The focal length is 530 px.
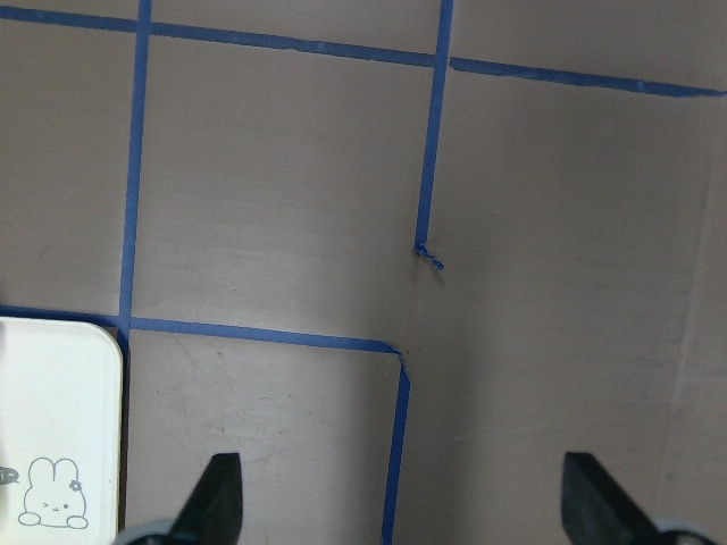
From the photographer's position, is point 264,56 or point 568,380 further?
point 568,380

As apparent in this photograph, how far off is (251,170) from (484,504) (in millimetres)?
352

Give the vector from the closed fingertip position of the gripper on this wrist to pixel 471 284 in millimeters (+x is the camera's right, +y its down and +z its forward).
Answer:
(76, -48, 285)

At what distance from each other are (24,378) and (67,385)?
0.120 feet

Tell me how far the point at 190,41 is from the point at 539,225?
12.67 inches

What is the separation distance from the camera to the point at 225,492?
0.13m

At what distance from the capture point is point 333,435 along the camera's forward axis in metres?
0.45

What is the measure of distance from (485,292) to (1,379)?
41.5 centimetres

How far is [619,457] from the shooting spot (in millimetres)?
464

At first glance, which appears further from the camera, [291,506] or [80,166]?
[291,506]

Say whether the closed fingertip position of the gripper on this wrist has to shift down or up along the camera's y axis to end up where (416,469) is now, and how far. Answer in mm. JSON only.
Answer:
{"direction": "down", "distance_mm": 115}

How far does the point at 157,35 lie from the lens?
1.375 ft

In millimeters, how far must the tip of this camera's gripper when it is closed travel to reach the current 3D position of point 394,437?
308

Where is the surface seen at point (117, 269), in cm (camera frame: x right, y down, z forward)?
(-20.8, -0.2, 43.6)

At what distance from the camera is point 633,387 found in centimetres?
45.8

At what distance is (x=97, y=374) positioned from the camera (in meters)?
0.44

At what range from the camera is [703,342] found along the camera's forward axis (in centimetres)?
45.6

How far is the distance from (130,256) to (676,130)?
467mm

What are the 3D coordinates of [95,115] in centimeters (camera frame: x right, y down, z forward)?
(-22.0, -12.7, 42.3)

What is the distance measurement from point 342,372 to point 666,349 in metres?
0.28

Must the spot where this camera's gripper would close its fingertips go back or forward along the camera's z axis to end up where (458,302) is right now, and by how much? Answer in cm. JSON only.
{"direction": "forward", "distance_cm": 28.6}

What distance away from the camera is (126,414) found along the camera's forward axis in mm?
447

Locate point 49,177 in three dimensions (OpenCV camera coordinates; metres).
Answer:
(-0.260, -0.077, 0.427)

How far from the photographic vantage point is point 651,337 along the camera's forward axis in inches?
17.88
